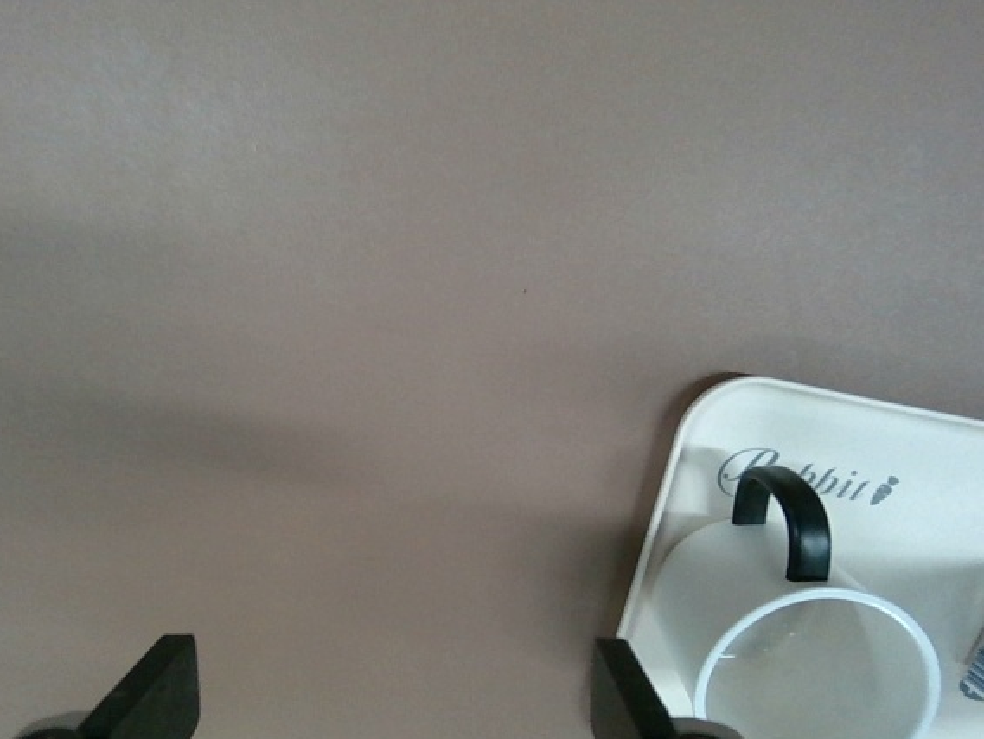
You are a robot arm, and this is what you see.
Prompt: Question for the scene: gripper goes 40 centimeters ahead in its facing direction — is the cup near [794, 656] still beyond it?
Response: No.

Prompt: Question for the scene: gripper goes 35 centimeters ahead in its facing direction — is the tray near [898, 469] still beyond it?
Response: No.

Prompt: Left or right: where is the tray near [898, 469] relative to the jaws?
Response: right

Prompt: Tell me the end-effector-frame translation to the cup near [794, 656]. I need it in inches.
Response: 7.7 right, then 3.0 down, then 6.8 forward

